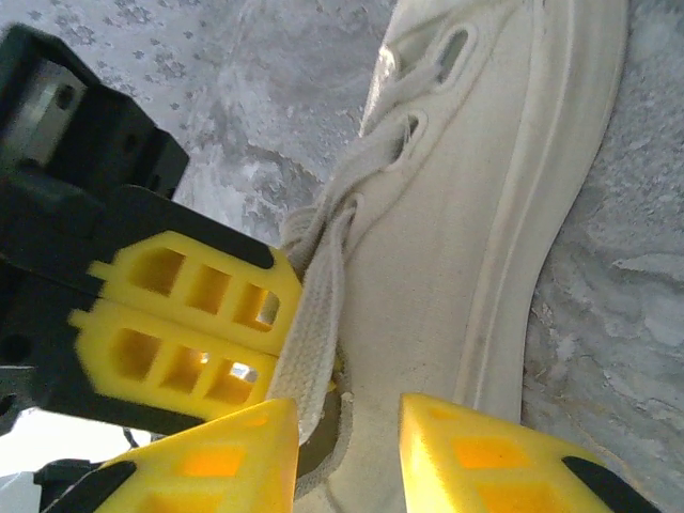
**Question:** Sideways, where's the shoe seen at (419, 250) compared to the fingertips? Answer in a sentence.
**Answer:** The left/right gap between the gripper fingers and the shoe seen at (419, 250) measures 2.2 cm right.

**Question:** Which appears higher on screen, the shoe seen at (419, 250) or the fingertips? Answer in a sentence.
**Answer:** The shoe seen at (419, 250) is higher in the photo.

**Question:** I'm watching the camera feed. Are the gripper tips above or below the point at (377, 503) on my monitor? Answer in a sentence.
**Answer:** The gripper tips appear above the point at (377, 503) in the 2D image.

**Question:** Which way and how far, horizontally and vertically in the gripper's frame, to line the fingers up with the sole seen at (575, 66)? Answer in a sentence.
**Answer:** The sideways and vertical offset from the gripper's axis to the sole seen at (575, 66) is 6.9 cm right and 7.1 cm up.

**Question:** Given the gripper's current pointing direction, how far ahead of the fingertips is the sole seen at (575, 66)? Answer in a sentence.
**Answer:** The approach-axis offset between the TCP and the sole seen at (575, 66) is 6.8 cm.

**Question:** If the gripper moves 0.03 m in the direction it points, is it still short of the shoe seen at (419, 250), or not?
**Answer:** yep

